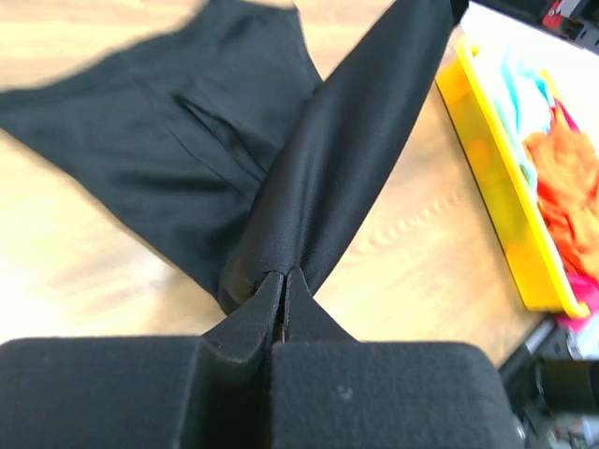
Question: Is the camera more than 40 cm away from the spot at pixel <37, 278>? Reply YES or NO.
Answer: NO

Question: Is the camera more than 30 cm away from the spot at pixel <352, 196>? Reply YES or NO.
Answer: NO

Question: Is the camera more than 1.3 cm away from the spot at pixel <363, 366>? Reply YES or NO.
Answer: YES

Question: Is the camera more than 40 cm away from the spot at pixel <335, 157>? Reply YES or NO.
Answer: NO

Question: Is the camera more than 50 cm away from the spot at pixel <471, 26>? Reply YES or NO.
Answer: YES

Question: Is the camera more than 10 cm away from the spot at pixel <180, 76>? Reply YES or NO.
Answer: YES

